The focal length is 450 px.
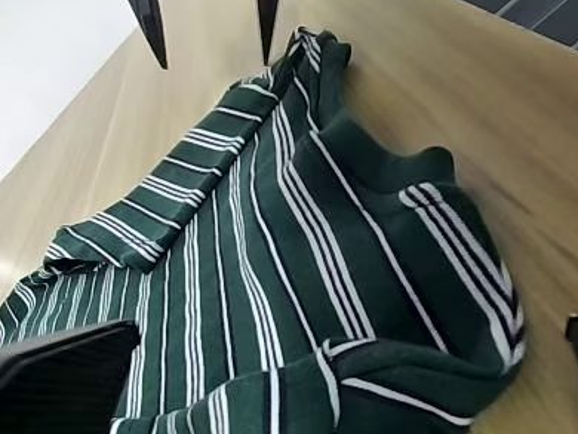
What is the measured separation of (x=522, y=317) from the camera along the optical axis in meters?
0.114

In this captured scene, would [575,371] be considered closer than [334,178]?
Yes

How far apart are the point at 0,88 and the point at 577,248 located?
0.859m

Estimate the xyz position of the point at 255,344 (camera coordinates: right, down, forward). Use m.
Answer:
(-0.013, 0.049, 0.171)

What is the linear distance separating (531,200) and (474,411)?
70 millimetres

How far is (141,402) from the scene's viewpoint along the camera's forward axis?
0.197m

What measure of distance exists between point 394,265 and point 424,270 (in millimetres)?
11

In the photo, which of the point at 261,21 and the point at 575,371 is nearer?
the point at 575,371

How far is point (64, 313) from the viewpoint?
1.020 ft

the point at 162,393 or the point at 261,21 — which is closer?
the point at 162,393

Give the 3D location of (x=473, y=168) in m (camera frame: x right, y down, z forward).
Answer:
(0.067, -0.018, 0.160)

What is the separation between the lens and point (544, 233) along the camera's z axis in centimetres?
12.7

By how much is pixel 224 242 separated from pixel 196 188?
0.201ft

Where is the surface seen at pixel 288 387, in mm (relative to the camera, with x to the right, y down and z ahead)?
(0, 49, 125)

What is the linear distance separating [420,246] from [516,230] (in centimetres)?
3.0

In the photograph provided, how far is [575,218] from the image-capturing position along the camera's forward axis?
0.124 m

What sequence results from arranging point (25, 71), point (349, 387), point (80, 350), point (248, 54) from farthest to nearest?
point (25, 71), point (248, 54), point (349, 387), point (80, 350)

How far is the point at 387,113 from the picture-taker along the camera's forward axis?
21.4 cm

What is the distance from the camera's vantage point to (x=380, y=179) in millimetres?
175

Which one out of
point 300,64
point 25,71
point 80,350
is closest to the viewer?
point 80,350

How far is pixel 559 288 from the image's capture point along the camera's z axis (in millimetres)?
115

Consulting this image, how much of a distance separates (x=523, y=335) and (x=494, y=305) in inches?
0.43

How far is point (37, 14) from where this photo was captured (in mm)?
737
